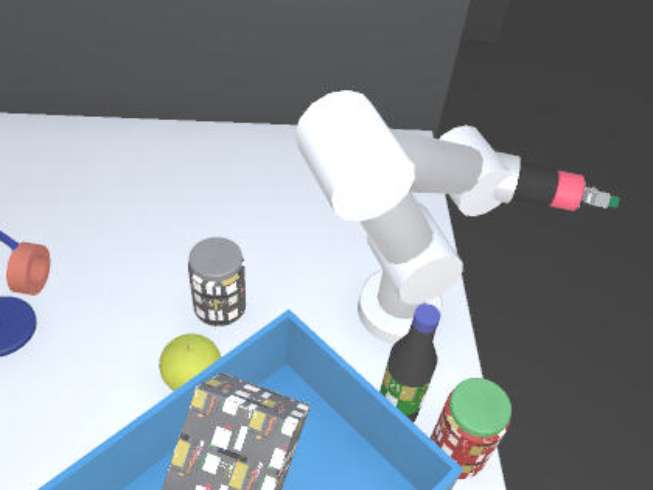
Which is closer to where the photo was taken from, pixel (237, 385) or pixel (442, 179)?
Pixel (237, 385)
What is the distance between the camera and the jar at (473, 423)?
Roughly 78.6 cm
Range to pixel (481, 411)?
Roughly 79.7 cm
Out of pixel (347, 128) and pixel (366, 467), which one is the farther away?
Pixel (366, 467)
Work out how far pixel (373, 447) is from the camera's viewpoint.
Roughly 89.9 cm
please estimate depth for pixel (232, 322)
Roughly 101.1 cm
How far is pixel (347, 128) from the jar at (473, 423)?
Roughly 37.2 cm
